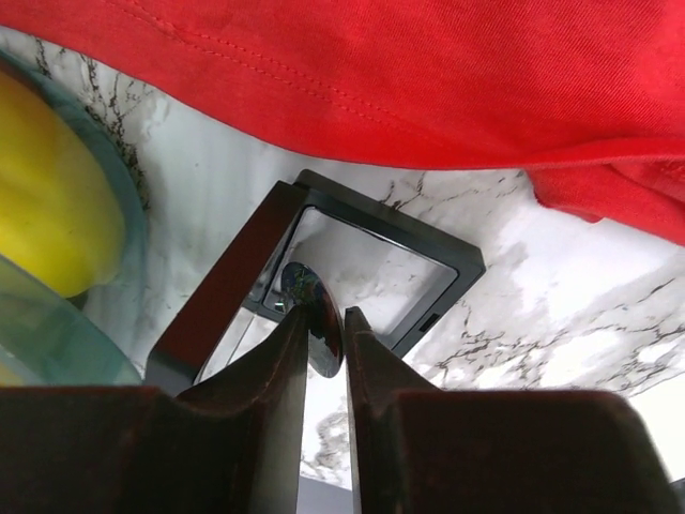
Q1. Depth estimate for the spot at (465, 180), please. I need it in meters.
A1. 0.130m from the camera.

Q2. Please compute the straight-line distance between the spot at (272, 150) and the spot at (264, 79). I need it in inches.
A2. That's roughly 1.0in.

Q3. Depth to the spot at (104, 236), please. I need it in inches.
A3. 5.2in or so.

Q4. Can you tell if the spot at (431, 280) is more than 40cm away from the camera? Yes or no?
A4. No

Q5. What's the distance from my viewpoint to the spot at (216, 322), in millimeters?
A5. The spot at (216, 322) sits about 103mm away.

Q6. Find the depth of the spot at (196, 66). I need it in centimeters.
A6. 11.4cm.

